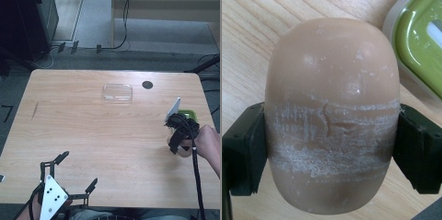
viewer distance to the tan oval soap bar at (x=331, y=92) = 63 millimeters
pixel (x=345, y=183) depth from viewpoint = 74 millimeters
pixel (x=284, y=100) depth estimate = 67 millimeters
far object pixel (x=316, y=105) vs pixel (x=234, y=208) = pixel (x=234, y=208)
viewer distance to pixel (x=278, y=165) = 75 millimeters
